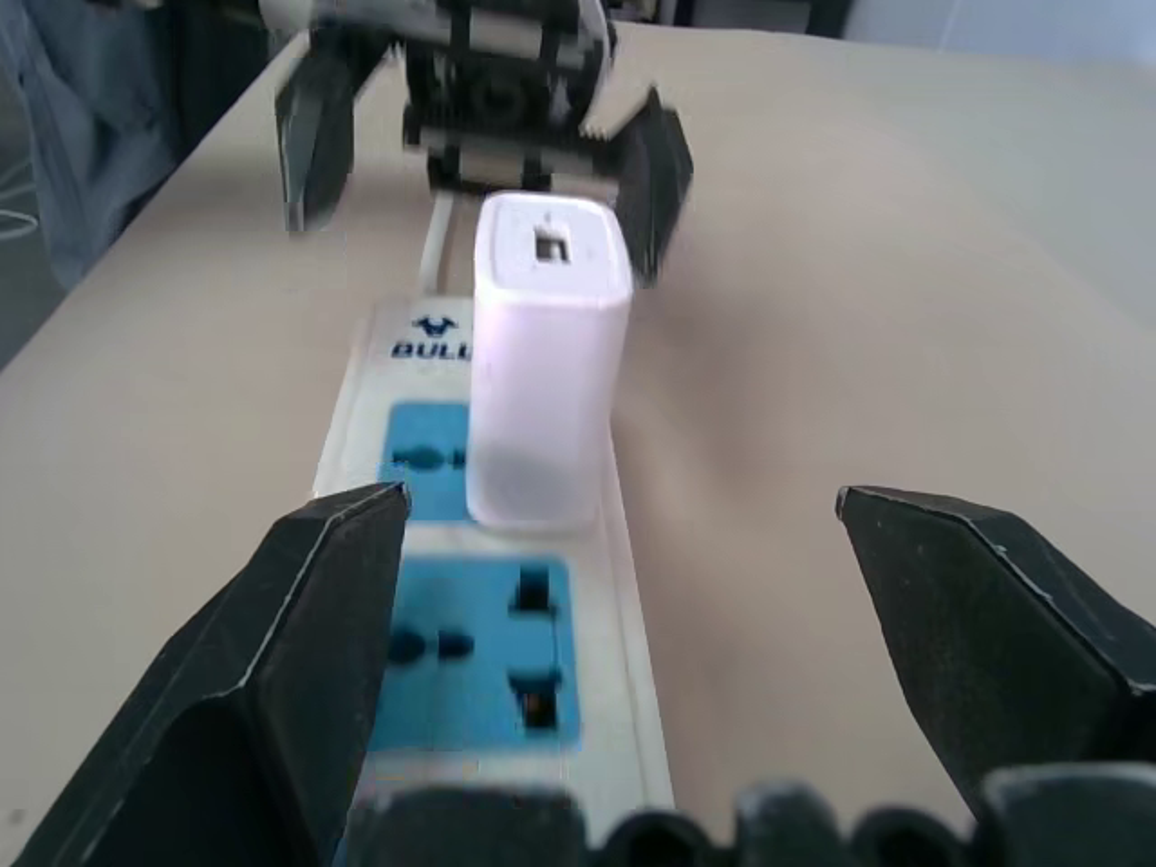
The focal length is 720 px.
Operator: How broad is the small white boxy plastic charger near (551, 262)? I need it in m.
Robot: about 0.023 metres
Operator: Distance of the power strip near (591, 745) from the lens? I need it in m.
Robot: about 0.101 metres
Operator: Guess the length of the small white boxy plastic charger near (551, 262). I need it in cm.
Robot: about 6.0 centimetres
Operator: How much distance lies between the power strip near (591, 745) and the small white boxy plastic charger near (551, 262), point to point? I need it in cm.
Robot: about 7.2 centimetres
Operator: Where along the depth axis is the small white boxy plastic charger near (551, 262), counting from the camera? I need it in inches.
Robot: about 4.4 inches
